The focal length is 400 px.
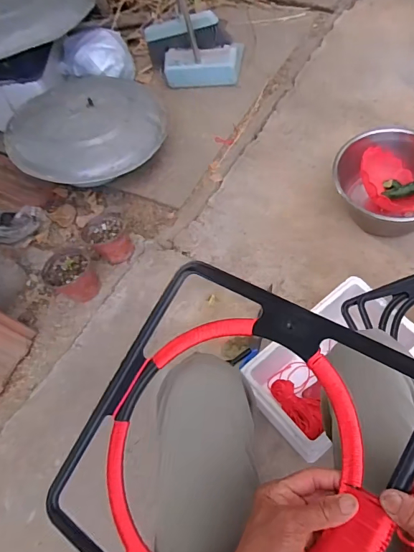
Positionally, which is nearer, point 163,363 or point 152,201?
point 163,363

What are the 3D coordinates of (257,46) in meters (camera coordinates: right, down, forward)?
(0.233, -0.866, 1.661)

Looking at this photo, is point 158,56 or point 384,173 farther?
point 158,56

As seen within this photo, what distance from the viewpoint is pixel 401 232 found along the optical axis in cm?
104.4

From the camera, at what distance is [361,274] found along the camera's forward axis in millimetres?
980

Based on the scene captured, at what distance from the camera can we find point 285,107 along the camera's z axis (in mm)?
1405

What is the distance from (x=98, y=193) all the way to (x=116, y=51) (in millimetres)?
505

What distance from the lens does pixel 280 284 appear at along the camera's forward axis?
1.028 meters

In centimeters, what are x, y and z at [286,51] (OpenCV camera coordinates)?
(33.9, -84.3, 162.1)

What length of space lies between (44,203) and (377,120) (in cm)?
108.3

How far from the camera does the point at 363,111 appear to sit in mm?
1302

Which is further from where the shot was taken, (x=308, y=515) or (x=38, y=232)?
(x=38, y=232)

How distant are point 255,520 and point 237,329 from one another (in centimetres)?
18.5

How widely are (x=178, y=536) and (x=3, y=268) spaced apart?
94.6 cm

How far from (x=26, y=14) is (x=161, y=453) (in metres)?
1.411

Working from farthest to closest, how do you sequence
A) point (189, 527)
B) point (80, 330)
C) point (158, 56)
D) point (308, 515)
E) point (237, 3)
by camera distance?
point (237, 3) > point (158, 56) > point (80, 330) > point (189, 527) > point (308, 515)

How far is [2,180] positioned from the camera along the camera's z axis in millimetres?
1503

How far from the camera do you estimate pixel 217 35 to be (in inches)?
59.19

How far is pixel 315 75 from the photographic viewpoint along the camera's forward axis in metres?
1.462

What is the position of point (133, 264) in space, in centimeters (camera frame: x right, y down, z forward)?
(-17.7, -1.6, 118.5)

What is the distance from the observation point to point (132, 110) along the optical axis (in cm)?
129.7

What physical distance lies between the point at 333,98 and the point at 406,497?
136.0 cm

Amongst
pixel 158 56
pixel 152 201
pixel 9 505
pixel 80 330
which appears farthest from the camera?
pixel 158 56
